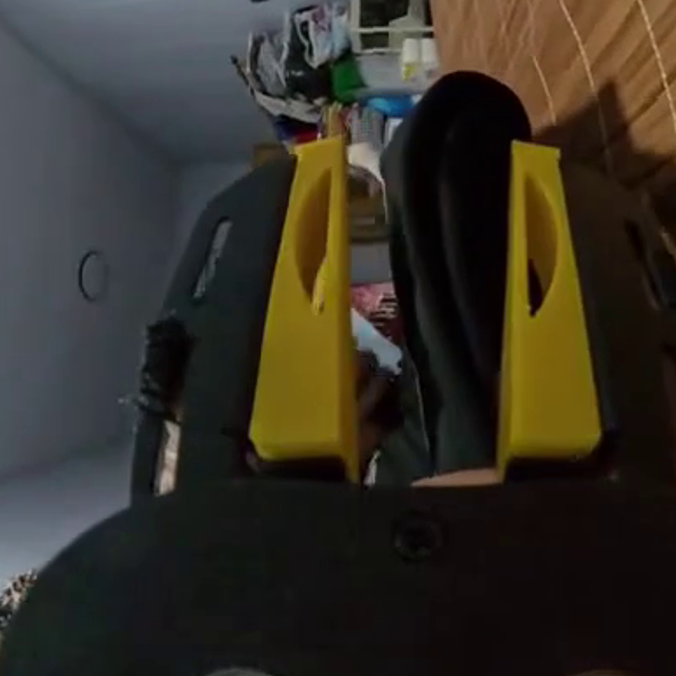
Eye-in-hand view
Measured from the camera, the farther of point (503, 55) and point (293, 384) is point (503, 55).
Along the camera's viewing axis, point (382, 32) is 232.3 centimetres out.
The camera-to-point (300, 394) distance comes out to 7.6 centimetres.
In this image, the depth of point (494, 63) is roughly 36.1 centimetres.
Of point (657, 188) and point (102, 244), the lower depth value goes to point (657, 188).
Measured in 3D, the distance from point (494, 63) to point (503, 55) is 3.9 centimetres.
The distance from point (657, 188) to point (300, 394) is 15.2 centimetres.
